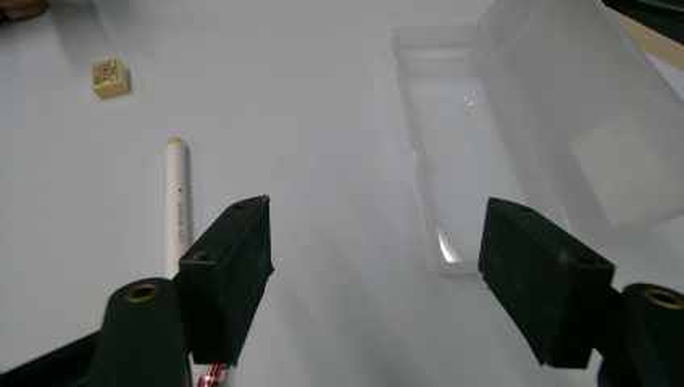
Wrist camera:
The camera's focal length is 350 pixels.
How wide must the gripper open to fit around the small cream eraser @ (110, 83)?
2.5 centimeters
